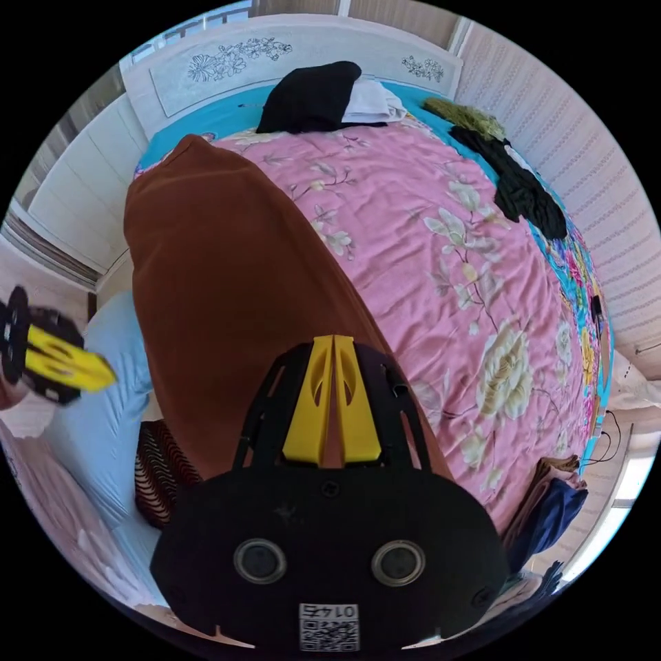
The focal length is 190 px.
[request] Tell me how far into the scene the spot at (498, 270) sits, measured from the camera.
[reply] ~0.297 meters
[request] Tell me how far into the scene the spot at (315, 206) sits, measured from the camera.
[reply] ~0.270 meters
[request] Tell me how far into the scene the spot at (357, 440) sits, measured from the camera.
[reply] ~0.063 meters
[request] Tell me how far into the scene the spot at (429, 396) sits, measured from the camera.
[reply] ~0.245 meters
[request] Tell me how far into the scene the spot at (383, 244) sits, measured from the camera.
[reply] ~0.278 meters
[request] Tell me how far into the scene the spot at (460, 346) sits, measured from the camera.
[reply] ~0.269 meters
